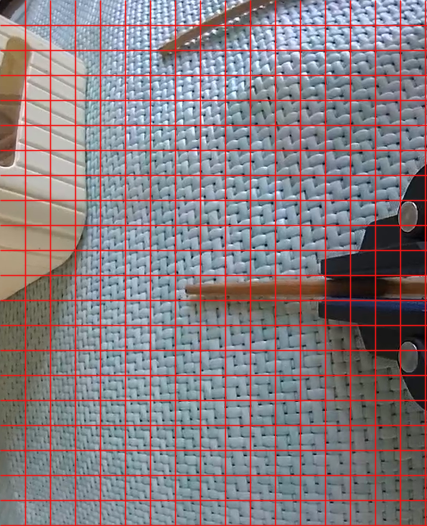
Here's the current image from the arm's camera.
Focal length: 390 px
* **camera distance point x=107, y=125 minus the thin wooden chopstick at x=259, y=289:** 6.9 centimeters
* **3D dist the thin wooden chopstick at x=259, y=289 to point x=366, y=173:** 5.7 centimeters
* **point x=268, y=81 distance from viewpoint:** 15.3 centimeters
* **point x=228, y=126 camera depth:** 16.2 centimeters
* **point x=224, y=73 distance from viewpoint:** 17.3 centimeters
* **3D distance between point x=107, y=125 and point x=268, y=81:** 10.1 centimeters
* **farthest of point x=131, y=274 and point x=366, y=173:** Point x=131, y=274
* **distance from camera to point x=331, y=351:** 12.5 centimeters
